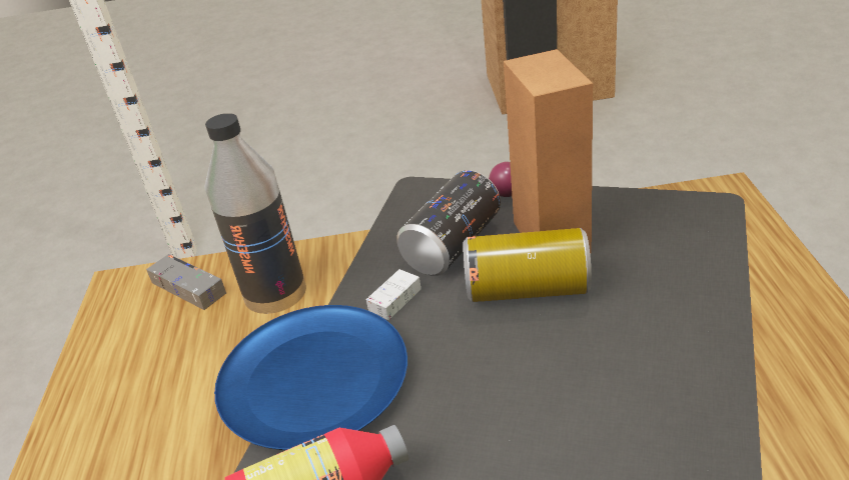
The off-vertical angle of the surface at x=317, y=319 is 70°.
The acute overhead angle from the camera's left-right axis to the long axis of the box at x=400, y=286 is 53°.
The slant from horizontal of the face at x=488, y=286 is 84°.
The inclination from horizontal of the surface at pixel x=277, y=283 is 90°.
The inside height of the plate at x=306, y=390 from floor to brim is 1.2 centimetres.
